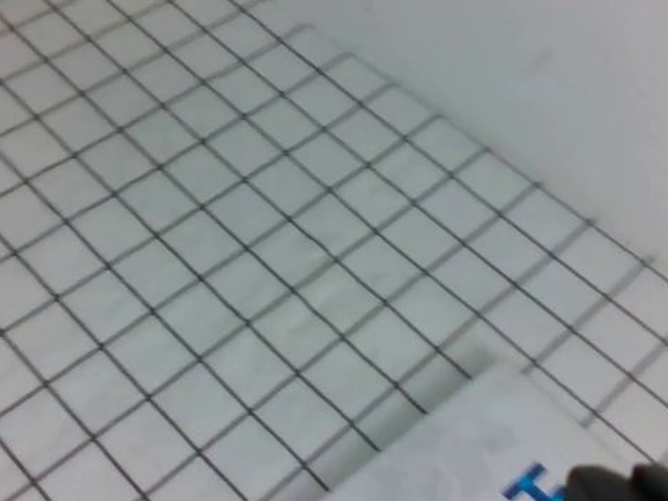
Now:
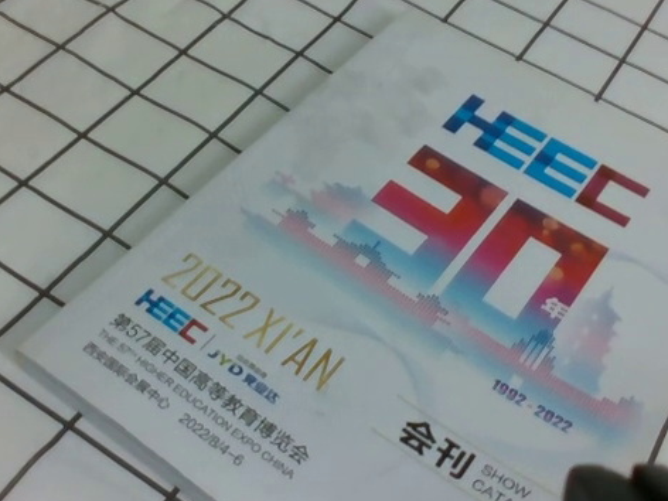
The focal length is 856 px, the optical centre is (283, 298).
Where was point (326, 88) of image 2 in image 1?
[409, 437]
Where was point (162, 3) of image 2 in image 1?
[291, 319]
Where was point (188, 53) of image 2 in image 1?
[302, 374]
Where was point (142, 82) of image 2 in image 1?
[257, 402]
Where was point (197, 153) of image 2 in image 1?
[288, 483]
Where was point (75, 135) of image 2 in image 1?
[193, 451]
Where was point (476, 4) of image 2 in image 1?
[571, 348]
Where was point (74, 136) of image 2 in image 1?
[192, 452]
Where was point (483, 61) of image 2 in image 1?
[558, 426]
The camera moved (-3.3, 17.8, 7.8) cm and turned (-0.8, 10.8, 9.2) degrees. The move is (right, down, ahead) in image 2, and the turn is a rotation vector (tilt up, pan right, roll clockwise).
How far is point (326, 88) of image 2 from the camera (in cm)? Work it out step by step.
Match in image 1: (409, 437)
Lens distortion: small
Without the rotation = (409, 437) rotated by (0.8, -10.8, -9.2) degrees = (267, 414)
Disparity in y = 414 − 88 = 326 px
Pixels from centre = 414 − 298 = 116 px
Depth = (focal length × move down − pixels from centre × move ahead) ÷ disparity = (856 × 17.8 − 116 × 7.8) ÷ 326 = (15236.8 − 904.8) ÷ 326 = 14332 ÷ 326 = 44.0 cm
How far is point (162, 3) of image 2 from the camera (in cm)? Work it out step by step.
Match in image 1: (291, 319)
Lens distortion: small
Without the rotation = (291, 319) rotated by (0.8, -10.8, -9.2) degrees = (131, 319)
Disparity in y = 319 − 3 = 316 px
Pixels from centre = 319 − 298 = 21 px
Depth = (focal length × move down − pixels from centre × move ahead) ÷ disparity = (856 × 17.8 − 21 × 7.8) ÷ 316 = (15236.8 − 163.8) ÷ 316 = 15073 ÷ 316 = 47.7 cm
